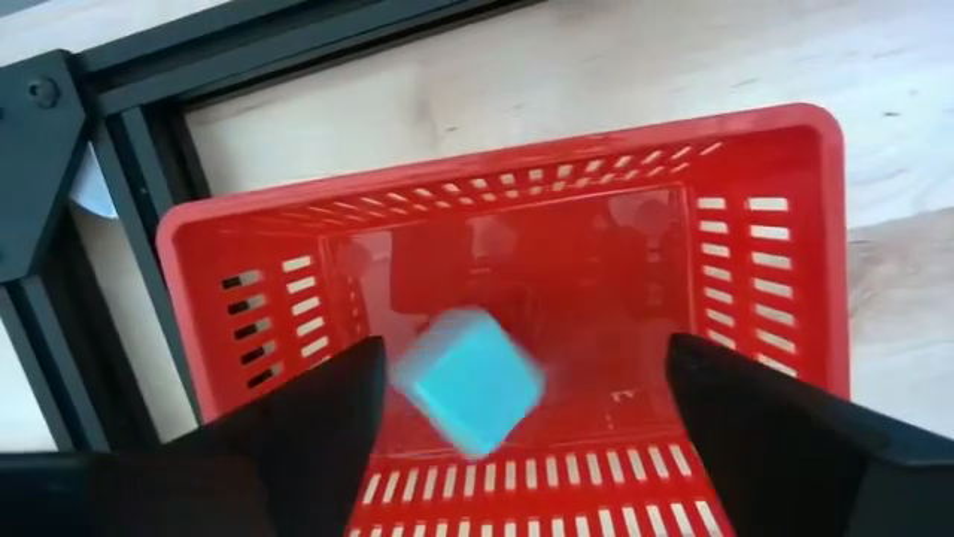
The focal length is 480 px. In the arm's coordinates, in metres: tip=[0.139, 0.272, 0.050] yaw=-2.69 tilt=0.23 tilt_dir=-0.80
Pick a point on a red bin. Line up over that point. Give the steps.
Red bin: at (801, 224)
Where the gripper would land: (524, 307)
Offset right in the picture ≈ 0.061 m
Offset up in the picture ≈ 0.029 m
Picture right, in the arm's axes = (cos(yaw), sin(yaw)) = (cos(-2.69), sin(-2.69)) = (-0.900, -0.436)
Picture up, in the arm's axes = (-sin(yaw), cos(yaw)) = (0.436, -0.900)
Move = offset right * picture right + offset up * picture up = 0.061 * (-0.900, -0.436) + 0.029 * (0.436, -0.900) = (-0.042, -0.053) m
Goal = tip + move = (0.139, 0.272) + (-0.042, -0.053) = (0.097, 0.219) m
Distance to move = sqrt((-0.042)^2 + (-0.053)^2) = 0.068 m
Lined up before the move (within 0.02 m)? 0.068 >= 0.02, so no
